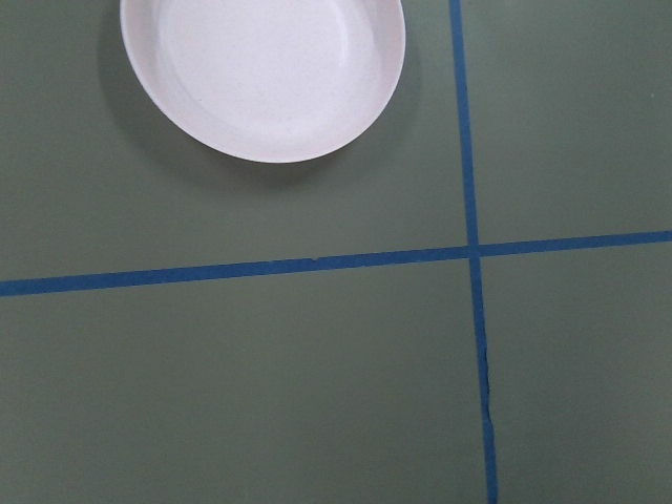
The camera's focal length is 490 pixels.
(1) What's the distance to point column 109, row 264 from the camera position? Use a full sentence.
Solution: Point column 109, row 264 has a depth from the camera of 343 mm.
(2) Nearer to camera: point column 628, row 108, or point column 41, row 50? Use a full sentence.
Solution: Comparing how far point column 628, row 108 and point column 41, row 50 are from the camera, the nearer is point column 41, row 50.
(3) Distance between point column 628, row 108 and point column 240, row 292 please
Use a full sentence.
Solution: The 3D distance between point column 628, row 108 and point column 240, row 292 comes to 392 mm.
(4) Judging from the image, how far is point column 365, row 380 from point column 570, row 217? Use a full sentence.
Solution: The distance of point column 365, row 380 from point column 570, row 217 is about 233 mm.
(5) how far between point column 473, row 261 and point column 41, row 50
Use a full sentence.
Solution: The estimated distance from point column 41, row 50 to point column 473, row 261 is 361 mm.
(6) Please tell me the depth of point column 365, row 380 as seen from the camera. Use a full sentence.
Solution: The scene depth at point column 365, row 380 is 383 mm.
